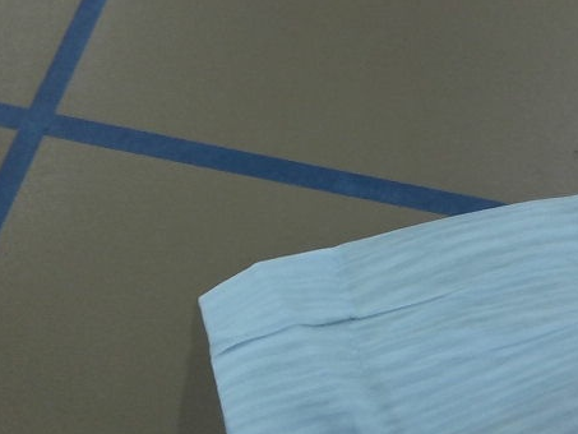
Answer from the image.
(1) How far away from the viewer does the point at x=95, y=107 sit?
Solution: roughly 8.9 inches
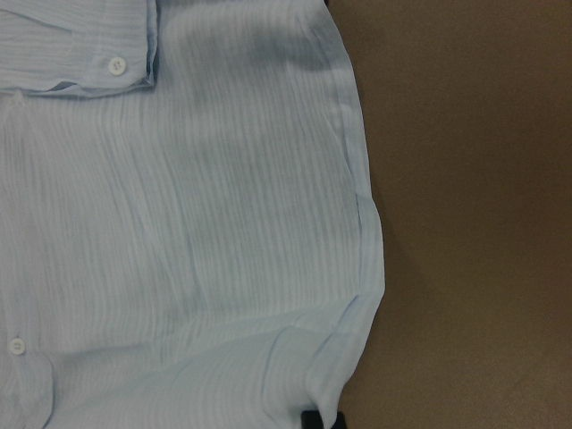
(2) How far away from the viewer does the point at x=184, y=73 sit?
Solution: roughly 10.7 inches
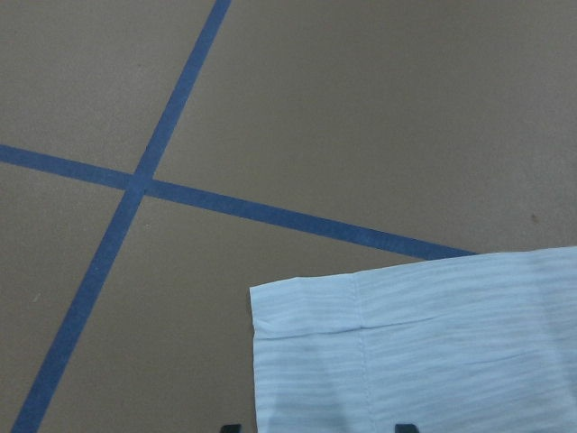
(3) How far away from the viewer does the point at x=527, y=30 sit?
Solution: roughly 11.2 inches
